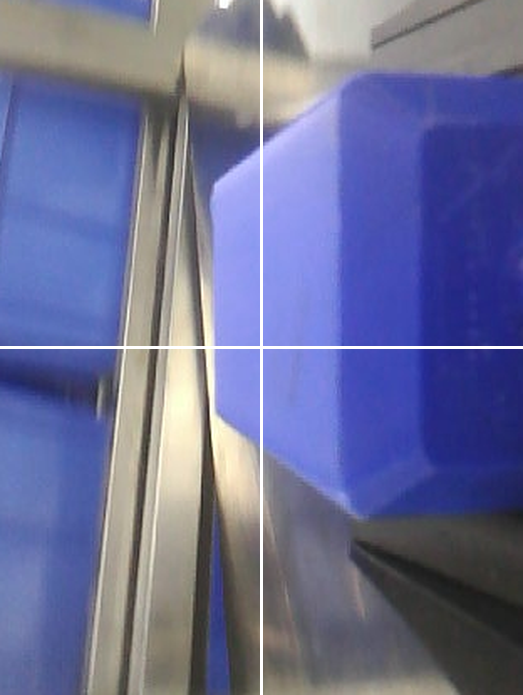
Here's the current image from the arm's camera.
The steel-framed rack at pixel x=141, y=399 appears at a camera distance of 74 centimetres.
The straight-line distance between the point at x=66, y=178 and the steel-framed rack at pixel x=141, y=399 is 24 centimetres.
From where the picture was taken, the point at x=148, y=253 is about 78 centimetres away.
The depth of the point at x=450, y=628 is 9 centimetres.
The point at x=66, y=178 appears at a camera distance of 80 centimetres.
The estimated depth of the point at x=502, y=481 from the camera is 8 centimetres.
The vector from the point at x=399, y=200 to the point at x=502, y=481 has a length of 3 centimetres.
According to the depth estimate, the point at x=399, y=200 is 8 centimetres from the camera.
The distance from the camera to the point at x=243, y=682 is 63 centimetres.
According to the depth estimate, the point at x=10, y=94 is 79 centimetres from the camera.
